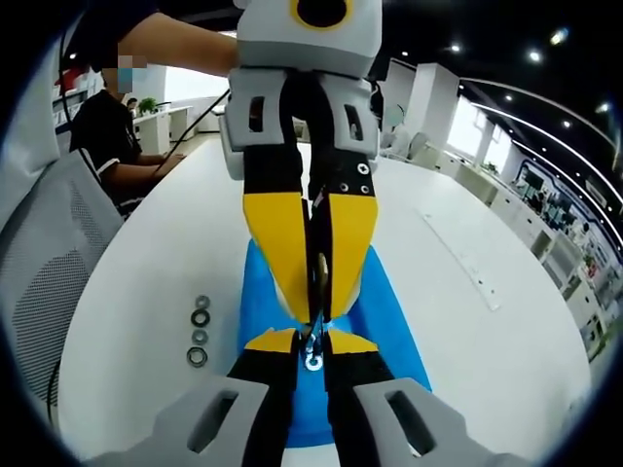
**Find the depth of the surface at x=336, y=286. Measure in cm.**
7.5 cm

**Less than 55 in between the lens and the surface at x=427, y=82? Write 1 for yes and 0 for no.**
0

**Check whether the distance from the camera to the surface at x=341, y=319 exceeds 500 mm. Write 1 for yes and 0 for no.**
0

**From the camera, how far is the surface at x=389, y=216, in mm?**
384 mm

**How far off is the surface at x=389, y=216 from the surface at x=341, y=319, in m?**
0.260 m

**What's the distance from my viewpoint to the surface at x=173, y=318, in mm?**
154 mm

